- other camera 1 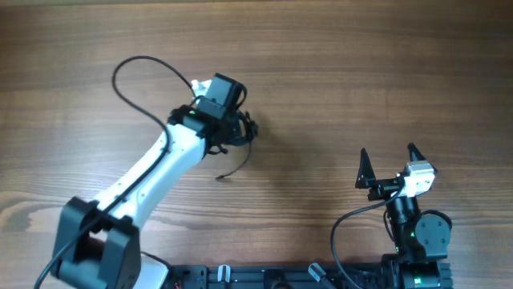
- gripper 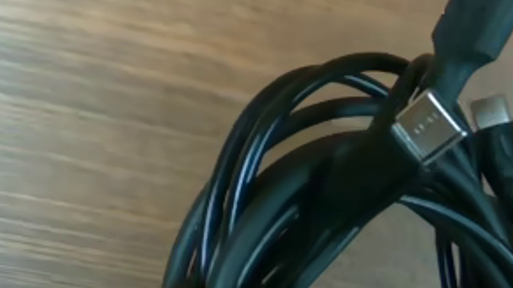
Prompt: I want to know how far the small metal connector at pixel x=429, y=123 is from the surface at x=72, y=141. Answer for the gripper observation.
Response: About 12.2 cm.

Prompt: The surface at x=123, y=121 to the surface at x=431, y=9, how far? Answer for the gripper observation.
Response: About 11.2 cm.

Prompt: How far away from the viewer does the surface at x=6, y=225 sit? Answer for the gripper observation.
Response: About 18.2 cm.

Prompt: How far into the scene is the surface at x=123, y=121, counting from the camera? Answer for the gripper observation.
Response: About 18.5 cm.

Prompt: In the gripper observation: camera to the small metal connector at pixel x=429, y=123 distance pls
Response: About 10.1 cm.

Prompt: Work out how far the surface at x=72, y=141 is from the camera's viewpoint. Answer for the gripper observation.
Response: About 18.3 cm.

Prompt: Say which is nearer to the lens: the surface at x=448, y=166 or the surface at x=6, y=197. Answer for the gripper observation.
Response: The surface at x=448, y=166.

